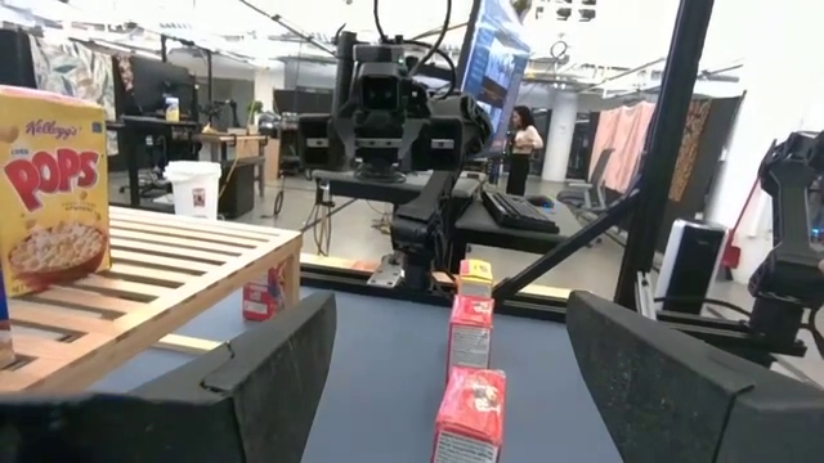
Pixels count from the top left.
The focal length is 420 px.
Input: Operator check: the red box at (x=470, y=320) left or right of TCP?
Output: The red box at (x=470, y=320) is positioned to the gripper's right.
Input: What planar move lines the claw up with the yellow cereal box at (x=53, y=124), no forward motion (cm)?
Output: Relative to where the gripper currently aims, the yellow cereal box at (x=53, y=124) lies 24.3cm left and 3.2cm up.
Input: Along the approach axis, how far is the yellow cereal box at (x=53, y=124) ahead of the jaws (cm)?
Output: The axial distance from the jaws to the yellow cereal box at (x=53, y=124) is 17.5cm.
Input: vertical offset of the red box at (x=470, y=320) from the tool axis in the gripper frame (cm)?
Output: In the end effector frame, the vertical misalignment between the approach axis and the red box at (x=470, y=320) is 16.2cm down.
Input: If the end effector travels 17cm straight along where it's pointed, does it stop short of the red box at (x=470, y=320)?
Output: yes
